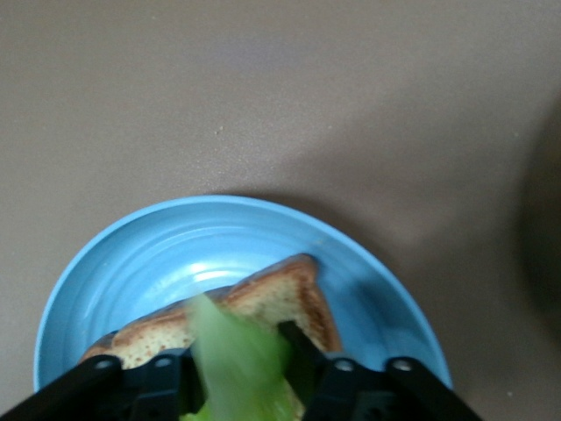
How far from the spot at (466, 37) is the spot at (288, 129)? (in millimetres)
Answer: Close to 85 millimetres.
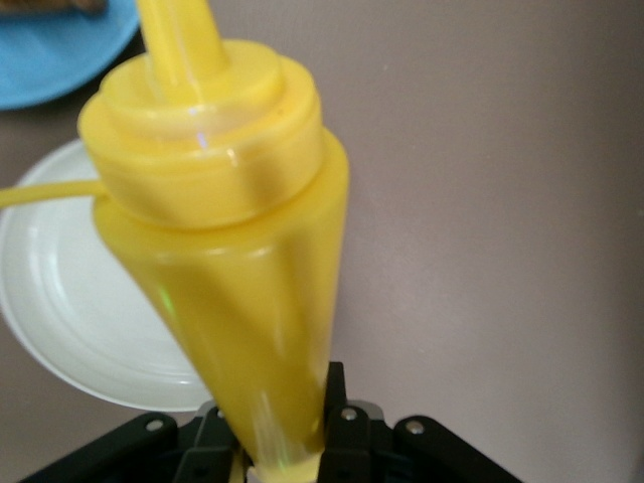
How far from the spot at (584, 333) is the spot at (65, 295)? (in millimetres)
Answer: Close to 444 millimetres.
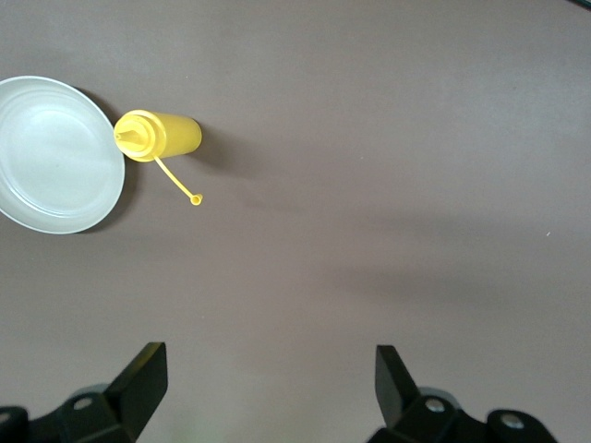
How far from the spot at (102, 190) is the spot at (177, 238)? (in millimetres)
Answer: Close to 116 millimetres.
